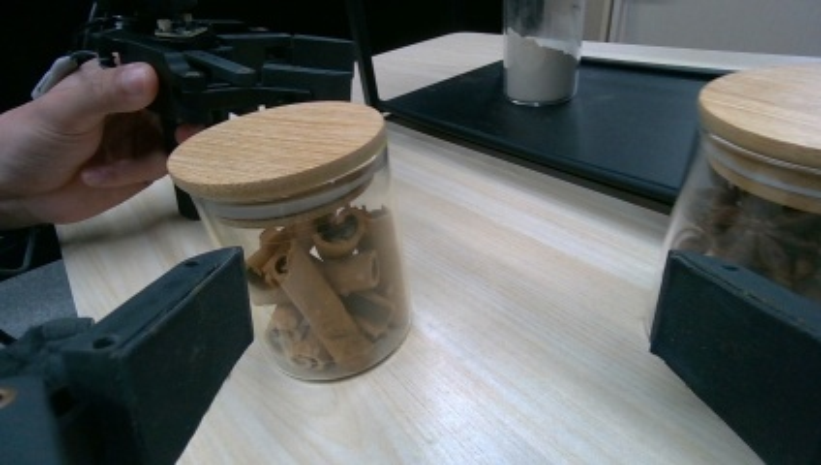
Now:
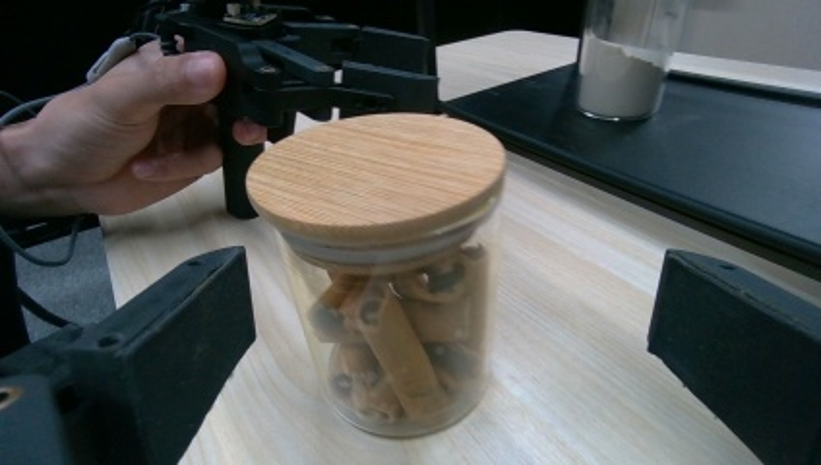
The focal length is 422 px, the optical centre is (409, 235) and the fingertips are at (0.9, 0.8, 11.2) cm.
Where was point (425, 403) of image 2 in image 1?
[344, 345]
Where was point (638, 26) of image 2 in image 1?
[547, 19]
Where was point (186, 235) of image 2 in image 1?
[142, 238]
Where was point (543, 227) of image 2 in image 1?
[467, 202]
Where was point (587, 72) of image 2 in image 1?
[510, 64]
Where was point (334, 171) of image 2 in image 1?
[241, 148]
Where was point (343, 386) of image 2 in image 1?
[276, 340]
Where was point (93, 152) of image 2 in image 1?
[42, 162]
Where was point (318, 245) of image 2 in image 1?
[224, 204]
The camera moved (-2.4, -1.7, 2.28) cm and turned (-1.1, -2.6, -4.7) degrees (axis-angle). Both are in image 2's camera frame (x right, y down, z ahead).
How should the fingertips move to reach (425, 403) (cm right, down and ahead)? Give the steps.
Same point in image 1: (344, 345)
Lens distortion: small
Corrected for the turn = (344, 345) rotated by (1.1, 2.6, 4.7) degrees = (355, 331)
Parallax in y = 331 - 403 = -72 px
Pixels from centre = 331 - 235 = 96 px
Depth = (focal length × move down - pixels from centre × move ahead) / parallax = (422 × (-1.7) - 96 × 2.28) / (-72) = (-717.4 - 218.88) / (-72) = -936.28 / (-72) = 13.0 cm
Right of the camera = (x - centre x) × depth / focal length = (425 - 409) × 13.0 / 422 = 0.5 cm
Down from the camera = (y - centre y) × depth / focal length = (403 - 235) × 13.0 / 422 = 5.2 cm
Offset = (right, down, depth) - fingertips = (0.5, 5.2, 13.0) - (0.9, 0.8, 11.2) = (-0.4, 4.4, 1.8) cm
Would closing now pinch that exact spot? no
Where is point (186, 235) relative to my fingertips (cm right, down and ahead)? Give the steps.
Same point in image 1: (142, 238)
Lens distortion: small
Corrected for the turn = (142, 238) rotated by (1.1, 2.6, 4.7) degrees = (169, 209)
Parallax in y = 209 - 235 = -26 px
Pixels from centre = 209 - 235 = -26 px
Depth = (focal length × move down - pixels from centre × move ahead) / parallax = (422 × (-1.7) - (-26) × 2.28) / (-26) = (-717.4 - (-59.28)) / (-26) = -658.12 / (-26) = 25.3 cm
Right of the camera = (x - centre x) × depth / focal length = (186 - 409) × 25.3 / 422 = -13.4 cm
Down from the camera = (y - centre y) × depth / focal length = (235 - 235) × 25.3 / 422 = 0.0 cm
Offset = (right, down, depth) - fingertips = (-13.4, 0.0, 25.3) - (0.9, 0.8, 11.2) = (-14.3, -0.8, 14.1) cm
Would closing now pinch that exact spot? no
